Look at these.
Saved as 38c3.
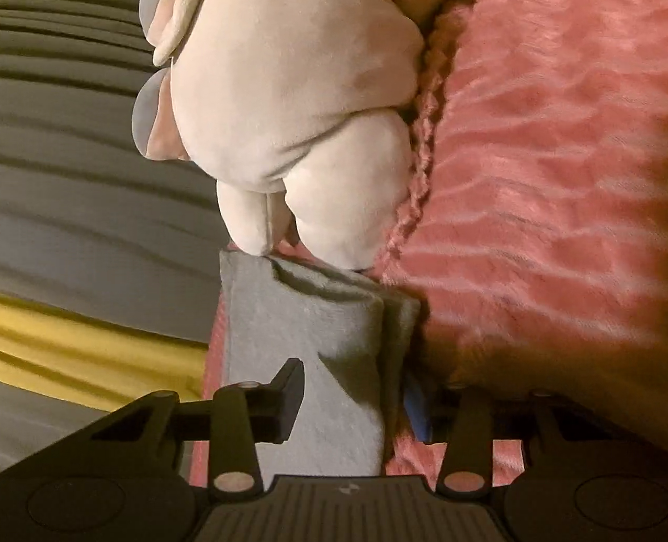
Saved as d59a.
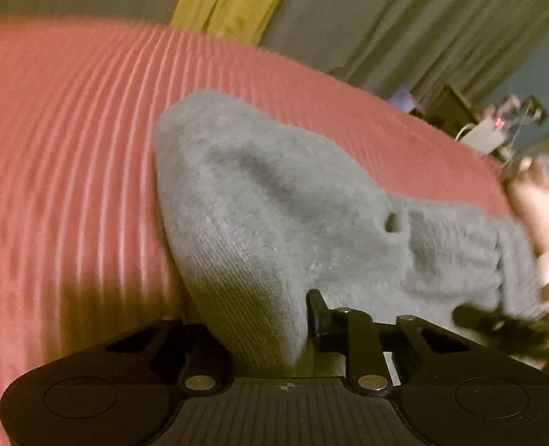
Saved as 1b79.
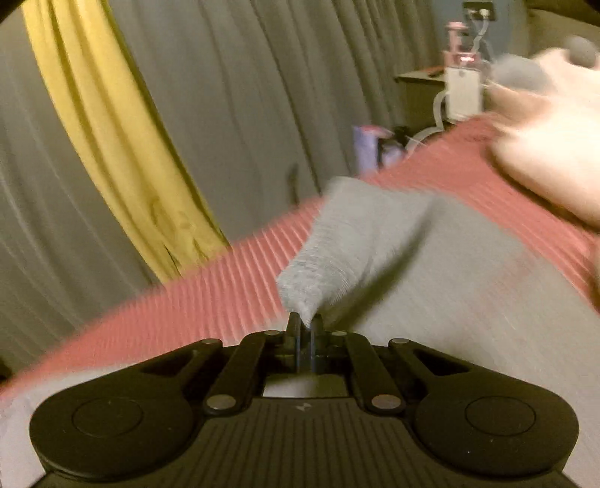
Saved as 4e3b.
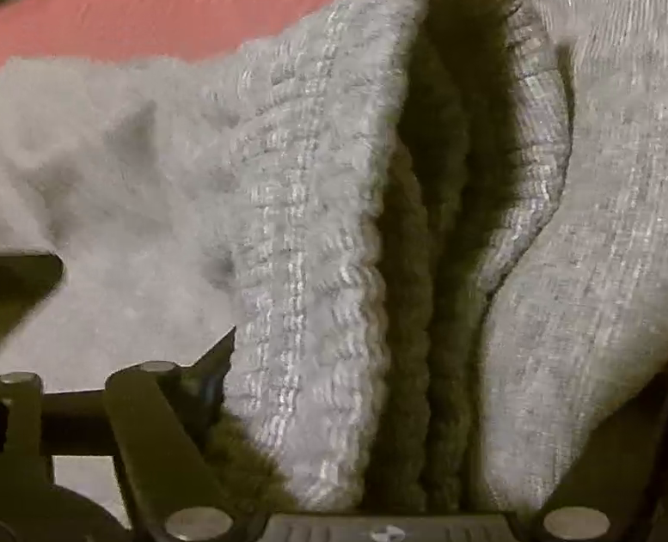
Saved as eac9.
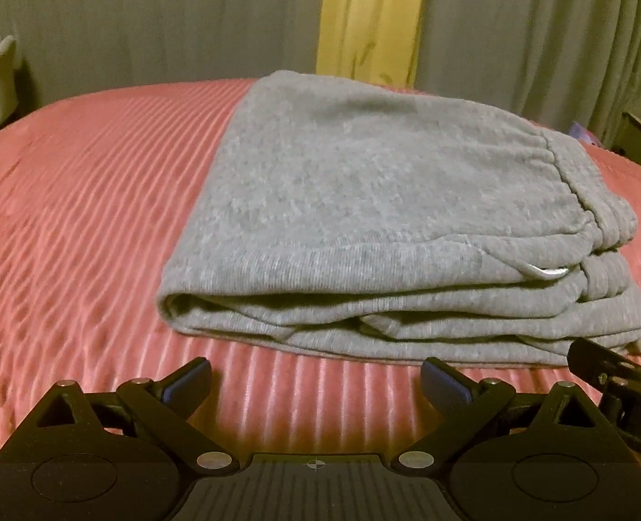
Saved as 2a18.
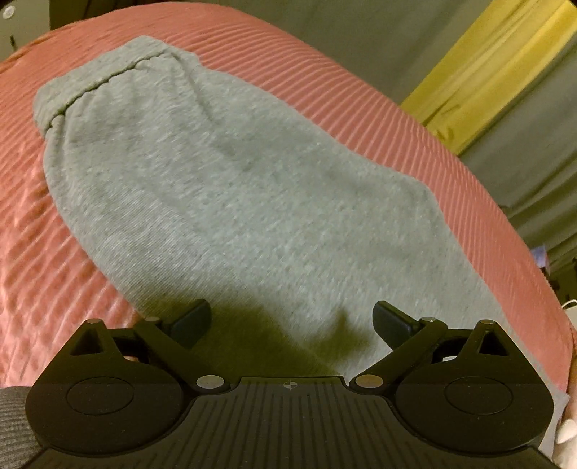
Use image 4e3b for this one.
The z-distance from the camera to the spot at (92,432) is 3 inches.
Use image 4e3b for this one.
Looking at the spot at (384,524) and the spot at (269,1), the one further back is the spot at (269,1).
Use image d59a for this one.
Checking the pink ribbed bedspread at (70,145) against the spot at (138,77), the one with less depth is the pink ribbed bedspread at (70,145).
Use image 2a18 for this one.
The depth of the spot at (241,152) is 8 inches.
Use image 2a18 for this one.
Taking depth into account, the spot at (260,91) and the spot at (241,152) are 2 inches apart.
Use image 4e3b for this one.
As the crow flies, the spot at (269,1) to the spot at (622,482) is 13 inches.
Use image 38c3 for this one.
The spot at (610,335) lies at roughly 4 inches from the camera.
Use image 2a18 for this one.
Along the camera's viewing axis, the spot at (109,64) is 6 inches out.
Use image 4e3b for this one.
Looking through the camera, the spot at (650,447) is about 3 inches away.
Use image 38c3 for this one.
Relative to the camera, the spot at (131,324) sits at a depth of 45 inches.
